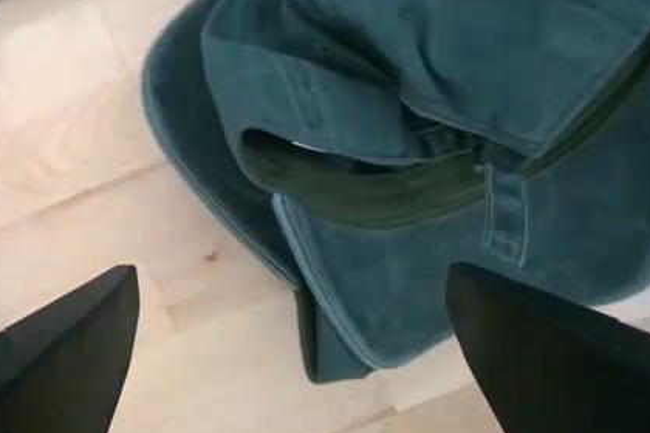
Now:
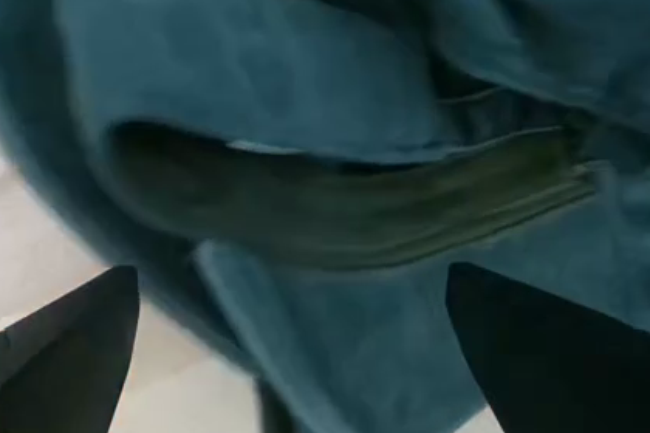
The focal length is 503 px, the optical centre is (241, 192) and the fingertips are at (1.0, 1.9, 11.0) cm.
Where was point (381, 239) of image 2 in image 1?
[376, 212]
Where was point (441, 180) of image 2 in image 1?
[411, 181]
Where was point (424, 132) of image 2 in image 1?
[398, 148]
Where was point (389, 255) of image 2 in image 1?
[380, 222]
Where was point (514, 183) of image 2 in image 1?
[453, 184]
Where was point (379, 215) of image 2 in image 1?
[375, 199]
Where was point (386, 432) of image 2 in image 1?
[377, 338]
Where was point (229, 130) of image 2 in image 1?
[291, 136]
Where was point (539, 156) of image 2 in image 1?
[466, 167]
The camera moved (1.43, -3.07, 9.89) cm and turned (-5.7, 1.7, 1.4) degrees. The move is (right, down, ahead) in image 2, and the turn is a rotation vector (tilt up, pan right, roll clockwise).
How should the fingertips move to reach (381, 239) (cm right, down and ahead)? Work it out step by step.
Match in image 1: (376, 212)
Lens distortion: small
Corrected for the turn = (376, 212) rotated by (5.7, -1.7, -1.4) degrees = (360, 159)
Disparity in y = 159 − 239 = -80 px
Pixels from centre = 159 − 192 = -33 px
Depth = (focal length × move down − pixels from centre × move ahead) / disparity = (503 × (-3.07) − (-33) × 9.89) / (-80) = (-1544.21 − (-326.37)) / (-80) = -1217.84 / (-80) = 15.2 cm
Right of the camera = (x − centre x) × depth / focal length = (381 − 241) × 15.2 / 503 = 4.2 cm
Down from the camera = (y − centre y) × depth / focal length = (239 − 192) × 15.2 / 503 = 1.4 cm
Offset = (right, down, depth) − fingertips = (4.2, 1.4, 15.2) − (1.0, 1.9, 11.0) = (3.2, -0.5, 4.2) cm
If I closed now, would that point be between the fingertips? no
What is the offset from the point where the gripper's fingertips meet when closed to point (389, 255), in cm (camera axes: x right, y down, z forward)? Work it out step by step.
Match in image 1: (380, 222)
Lens distortion: small
Corrected for the turn = (380, 222) rotated by (5.7, -1.7, -1.4) degrees = (364, 169)
Disparity in y = 169 − 255 = -86 px
Pixels from centre = 169 − 192 = -23 px
Depth = (focal length × move down − pixels from centre × move ahead) / disparity = (503 × (-3.07) − (-23) × 9.89) / (-86) = (-1544.21 − (-227.47)) / (-86) = -1316.74 / (-86) = 15.3 cm
Right of the camera = (x − centre x) × depth / focal length = (389 − 241) × 15.3 / 503 = 4.5 cm
Down from the camera = (y − centre y) × depth / focal length = (255 − 192) × 15.3 / 503 = 1.9 cm
Offset = (right, down, depth) − fingertips = (4.5, 1.9, 15.3) − (1.0, 1.9, 11.0) = (3.5, 0.0, 4.3) cm
If I closed now, would that point be between the fingertips? no
